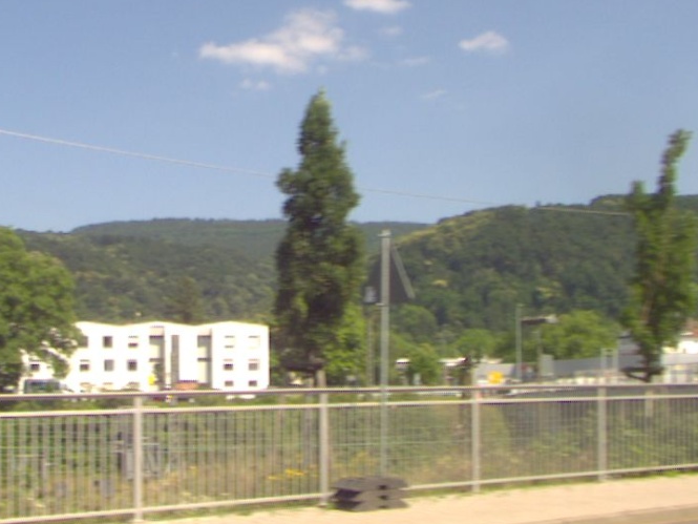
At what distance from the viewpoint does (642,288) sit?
61.0 ft

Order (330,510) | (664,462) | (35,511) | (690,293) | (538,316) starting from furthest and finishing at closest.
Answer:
(538,316), (690,293), (664,462), (330,510), (35,511)

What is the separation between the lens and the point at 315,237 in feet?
46.5

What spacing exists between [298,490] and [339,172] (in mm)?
4351

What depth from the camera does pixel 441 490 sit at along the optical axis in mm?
13408

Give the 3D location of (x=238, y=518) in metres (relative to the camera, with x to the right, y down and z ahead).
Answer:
(-1.15, 2.60, 10.75)

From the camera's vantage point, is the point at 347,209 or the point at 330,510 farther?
the point at 347,209

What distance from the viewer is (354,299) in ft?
45.7

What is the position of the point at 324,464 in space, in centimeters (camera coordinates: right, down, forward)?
(-28, 222, 1181)

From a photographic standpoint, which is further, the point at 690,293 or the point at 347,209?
the point at 690,293

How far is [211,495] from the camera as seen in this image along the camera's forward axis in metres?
12.9

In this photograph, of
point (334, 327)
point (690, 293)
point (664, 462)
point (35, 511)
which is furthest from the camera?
point (690, 293)

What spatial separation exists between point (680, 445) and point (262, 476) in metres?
6.60

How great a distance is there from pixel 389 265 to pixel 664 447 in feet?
20.9

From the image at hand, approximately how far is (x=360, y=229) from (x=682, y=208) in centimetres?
657

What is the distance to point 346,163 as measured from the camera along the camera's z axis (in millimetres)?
14234

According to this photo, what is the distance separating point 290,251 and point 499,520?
473cm

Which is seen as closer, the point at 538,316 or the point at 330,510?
the point at 330,510

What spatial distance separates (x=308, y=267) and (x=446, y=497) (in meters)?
3.41

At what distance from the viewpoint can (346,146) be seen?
14.3m

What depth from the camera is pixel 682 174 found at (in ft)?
61.7

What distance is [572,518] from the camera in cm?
1156

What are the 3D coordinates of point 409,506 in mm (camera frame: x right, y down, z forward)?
(669, 2638, 11701)
